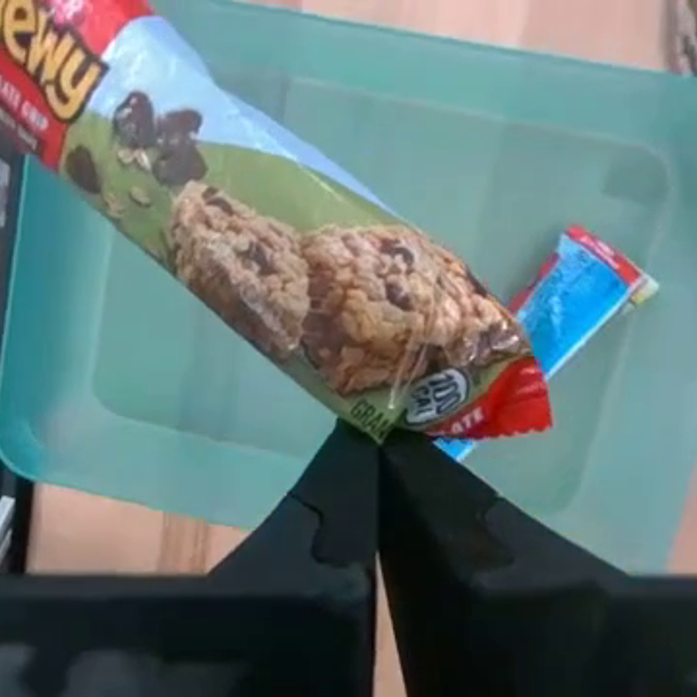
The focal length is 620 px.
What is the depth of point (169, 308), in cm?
28.9
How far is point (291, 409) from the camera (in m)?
0.288
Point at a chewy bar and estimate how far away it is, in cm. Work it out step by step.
Location: (593, 287)
Edges: (545, 262), (599, 328)
Span in the image = sqrt((599 - 545)^2 + (328 - 262)^2) = 85 px
Real span ≈ 3.5 cm
Distance = focal length * real span / span in the image = 620 * 3.5 / 85 = 25.5 cm
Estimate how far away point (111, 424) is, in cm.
29.7
